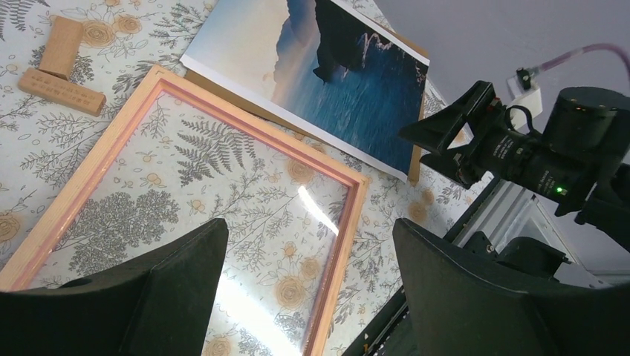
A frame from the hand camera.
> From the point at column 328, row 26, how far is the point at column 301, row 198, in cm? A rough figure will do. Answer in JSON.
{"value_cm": 33}
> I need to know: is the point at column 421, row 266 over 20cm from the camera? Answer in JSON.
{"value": false}
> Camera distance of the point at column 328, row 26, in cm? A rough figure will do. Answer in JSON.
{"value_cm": 57}
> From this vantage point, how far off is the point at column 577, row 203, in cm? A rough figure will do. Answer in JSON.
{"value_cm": 33}
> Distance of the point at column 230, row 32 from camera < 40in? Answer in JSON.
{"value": true}
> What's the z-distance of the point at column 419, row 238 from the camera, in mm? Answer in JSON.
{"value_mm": 113}
